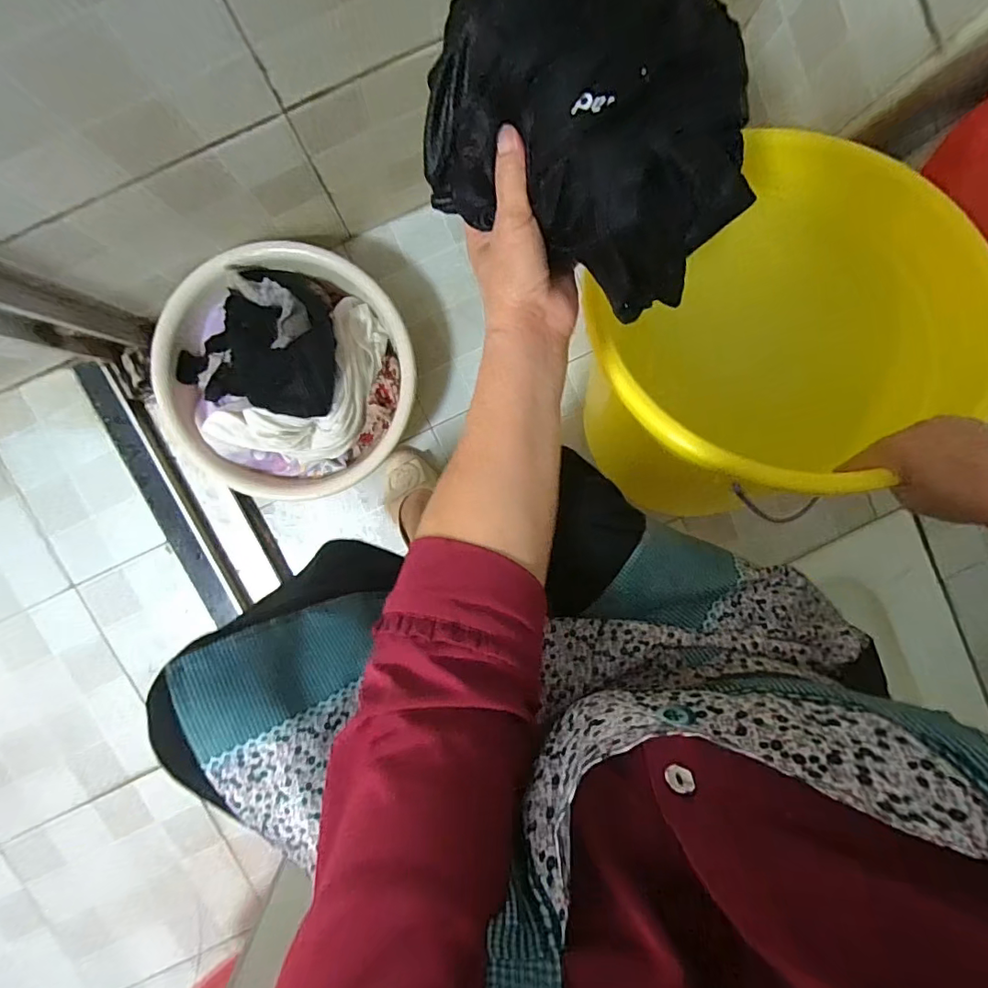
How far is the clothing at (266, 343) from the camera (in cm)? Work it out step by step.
Endpoints: (176, 364), (337, 364)
Real span ~ 19.6 cm
Span in pixels = 337 - 176 = 161 px
Focal length ~ 520 px
Depth = focal length * real span / span in pixels = 520 * 19.6 / 161 = 63.3 cm
